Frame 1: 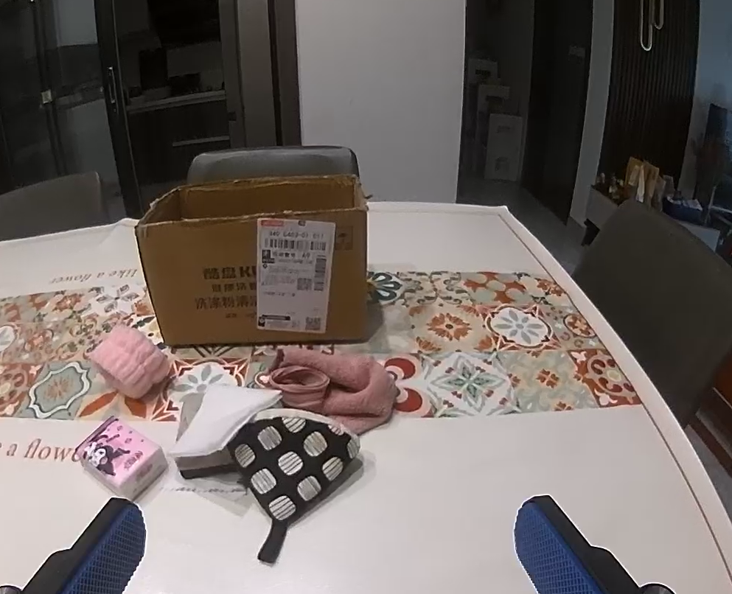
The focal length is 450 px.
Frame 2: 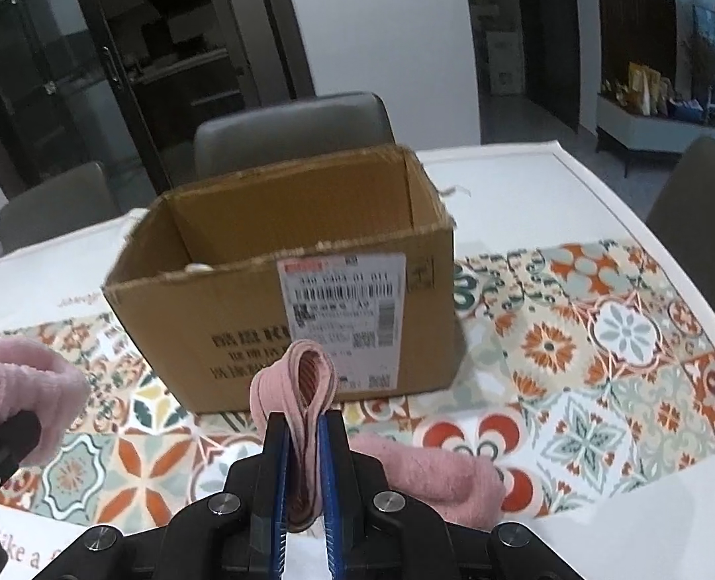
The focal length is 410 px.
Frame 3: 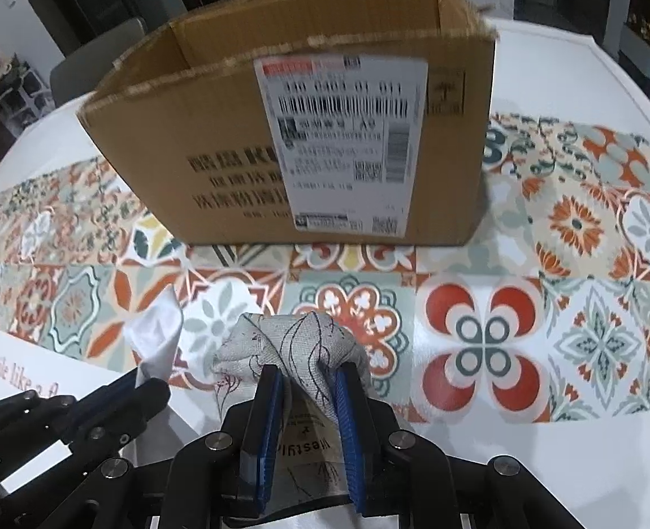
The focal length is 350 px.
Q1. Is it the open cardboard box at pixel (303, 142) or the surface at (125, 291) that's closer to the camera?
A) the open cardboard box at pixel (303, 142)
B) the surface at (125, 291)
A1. A)

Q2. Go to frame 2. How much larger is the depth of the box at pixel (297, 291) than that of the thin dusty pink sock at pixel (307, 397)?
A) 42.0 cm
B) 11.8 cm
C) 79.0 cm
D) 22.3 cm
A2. B)

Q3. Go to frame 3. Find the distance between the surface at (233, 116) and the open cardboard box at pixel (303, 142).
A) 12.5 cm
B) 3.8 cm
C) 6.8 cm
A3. B)

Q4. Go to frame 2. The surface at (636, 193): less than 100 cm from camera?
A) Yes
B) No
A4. B)

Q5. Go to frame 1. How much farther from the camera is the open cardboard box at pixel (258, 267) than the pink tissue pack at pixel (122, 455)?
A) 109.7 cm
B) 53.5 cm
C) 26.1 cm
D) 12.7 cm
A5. D)

